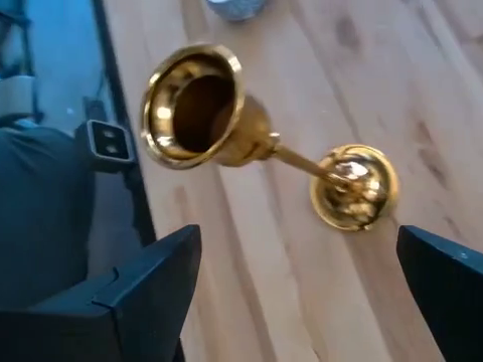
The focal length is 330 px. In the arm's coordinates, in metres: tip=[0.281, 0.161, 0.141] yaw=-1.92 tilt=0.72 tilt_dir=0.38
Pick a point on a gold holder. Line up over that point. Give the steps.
Gold holder: at (204, 120)
Spot straight below the gripper: (392, 235)
Gap right in the picture ≈ -0.015 m
Gap up in the picture ≈ 0.033 m
Picture right, in the arm's axes = (cos(yaw), sin(yaw)) = (cos(-1.92), sin(-1.92)) = (-0.342, -0.940)
Picture up, in the arm's axes = (-sin(yaw), cos(yaw)) = (0.940, -0.342)
Move = gap right * picture right + gap up * picture up = -0.015 * (-0.342, -0.940) + 0.033 * (0.940, -0.342) = (0.036, 0.003) m
New position = tip + move = (0.281, 0.161) + (0.036, 0.003) = (0.317, 0.164) m
Length of the move = sqrt(0.036^2 + 0.003^2) = 0.036 m
Lined up already (within 0.02 m)? 0.036 >= 0.02, so no
